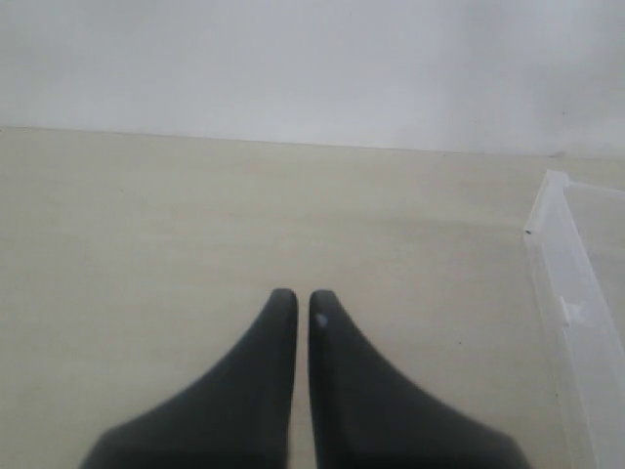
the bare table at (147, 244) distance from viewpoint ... 411 mm
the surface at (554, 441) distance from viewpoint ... 278 mm
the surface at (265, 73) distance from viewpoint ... 512 mm
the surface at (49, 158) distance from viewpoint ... 532 mm
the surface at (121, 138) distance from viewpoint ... 579 mm
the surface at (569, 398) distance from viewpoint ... 301 mm
